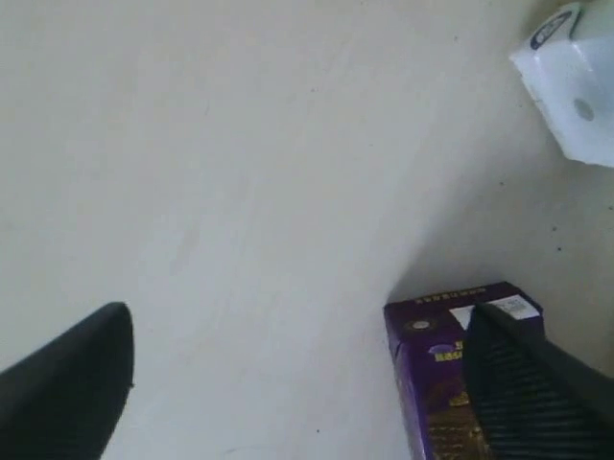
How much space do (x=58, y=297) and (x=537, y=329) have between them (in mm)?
179

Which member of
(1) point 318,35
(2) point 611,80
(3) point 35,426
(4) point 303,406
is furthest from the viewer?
(4) point 303,406

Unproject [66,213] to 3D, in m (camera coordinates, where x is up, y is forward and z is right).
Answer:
(-0.001, 0.182, -0.091)

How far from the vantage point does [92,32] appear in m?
0.170

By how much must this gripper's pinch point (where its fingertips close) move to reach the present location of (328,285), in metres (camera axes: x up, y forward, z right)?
(0.001, 0.071, 0.010)

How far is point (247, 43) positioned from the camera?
6.78 inches

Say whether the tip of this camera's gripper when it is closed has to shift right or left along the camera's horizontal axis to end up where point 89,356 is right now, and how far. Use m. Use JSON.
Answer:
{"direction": "left", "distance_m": 0.039}

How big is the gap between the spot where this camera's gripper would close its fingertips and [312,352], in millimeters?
82

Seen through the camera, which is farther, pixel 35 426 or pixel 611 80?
pixel 611 80

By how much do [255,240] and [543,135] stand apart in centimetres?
11.8

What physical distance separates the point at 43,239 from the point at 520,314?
177 mm

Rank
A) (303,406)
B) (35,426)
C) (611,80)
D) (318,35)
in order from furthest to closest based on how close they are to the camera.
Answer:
(303,406)
(318,35)
(611,80)
(35,426)

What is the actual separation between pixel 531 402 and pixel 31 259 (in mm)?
180

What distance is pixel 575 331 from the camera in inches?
7.86

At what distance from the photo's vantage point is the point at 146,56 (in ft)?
0.565

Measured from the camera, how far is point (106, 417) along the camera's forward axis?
8.7cm

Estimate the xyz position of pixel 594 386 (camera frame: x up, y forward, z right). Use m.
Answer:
(-0.030, 0.081, 0.049)

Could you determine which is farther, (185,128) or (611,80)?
(185,128)

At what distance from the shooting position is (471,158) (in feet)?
0.600

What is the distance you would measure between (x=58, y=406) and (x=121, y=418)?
25 millimetres

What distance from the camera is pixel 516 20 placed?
17.3 cm

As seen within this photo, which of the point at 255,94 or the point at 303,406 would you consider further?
the point at 303,406

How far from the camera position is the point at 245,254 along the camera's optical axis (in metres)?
0.188

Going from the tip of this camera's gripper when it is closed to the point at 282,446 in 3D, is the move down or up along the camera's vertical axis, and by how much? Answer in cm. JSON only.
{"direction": "down", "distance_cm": 7.0}

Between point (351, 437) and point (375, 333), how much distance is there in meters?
0.049

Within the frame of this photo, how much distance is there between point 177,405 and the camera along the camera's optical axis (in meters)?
0.200

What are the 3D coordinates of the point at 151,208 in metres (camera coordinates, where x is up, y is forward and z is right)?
(0.001, 0.183, -0.060)
